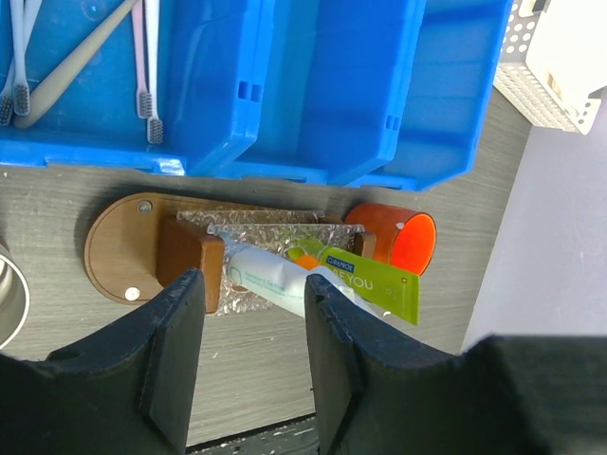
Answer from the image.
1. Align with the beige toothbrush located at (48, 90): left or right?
I'm going with left.
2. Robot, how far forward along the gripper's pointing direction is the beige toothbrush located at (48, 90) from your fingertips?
About 17.9 cm, forward only.
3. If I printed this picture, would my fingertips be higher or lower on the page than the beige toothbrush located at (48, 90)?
In the picture, the fingertips appear lower than the beige toothbrush located at (48, 90).
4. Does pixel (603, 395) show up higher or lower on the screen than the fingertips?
In the 2D image, pixel (603, 395) appears lower than the fingertips.
